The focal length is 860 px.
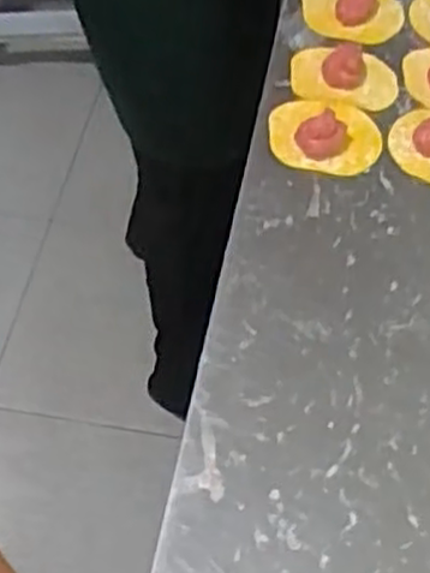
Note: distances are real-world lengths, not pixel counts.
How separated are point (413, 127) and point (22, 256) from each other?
1.054 meters

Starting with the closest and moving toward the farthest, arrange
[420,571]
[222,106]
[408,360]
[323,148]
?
[420,571]
[408,360]
[323,148]
[222,106]

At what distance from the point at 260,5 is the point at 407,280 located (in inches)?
17.29

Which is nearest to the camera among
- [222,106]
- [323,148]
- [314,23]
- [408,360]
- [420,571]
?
[420,571]

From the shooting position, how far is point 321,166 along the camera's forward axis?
2.185 ft

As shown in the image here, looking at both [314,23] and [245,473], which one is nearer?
[245,473]

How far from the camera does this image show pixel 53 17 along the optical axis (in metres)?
1.679

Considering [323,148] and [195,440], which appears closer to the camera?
[195,440]

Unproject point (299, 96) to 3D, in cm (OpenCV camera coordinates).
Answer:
(6.9, -15.2, 70.8)

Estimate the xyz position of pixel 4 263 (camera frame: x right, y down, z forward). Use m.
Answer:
(-0.376, -0.038, 1.584)

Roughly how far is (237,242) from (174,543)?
225 millimetres

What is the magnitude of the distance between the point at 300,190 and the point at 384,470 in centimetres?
23.0

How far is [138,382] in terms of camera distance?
1430 millimetres

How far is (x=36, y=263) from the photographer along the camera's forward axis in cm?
159.4

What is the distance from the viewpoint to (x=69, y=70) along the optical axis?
1742 millimetres

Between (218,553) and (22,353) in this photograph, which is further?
(22,353)

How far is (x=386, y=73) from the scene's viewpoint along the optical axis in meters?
0.719

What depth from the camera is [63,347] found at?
1508 mm

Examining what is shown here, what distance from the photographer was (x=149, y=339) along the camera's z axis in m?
1.462

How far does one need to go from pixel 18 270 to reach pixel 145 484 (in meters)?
0.478

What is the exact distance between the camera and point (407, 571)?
48.7 cm

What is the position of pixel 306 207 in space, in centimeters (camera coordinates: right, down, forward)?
(6.9, -5.8, 64.4)

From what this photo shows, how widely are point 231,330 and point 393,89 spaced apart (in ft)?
0.837
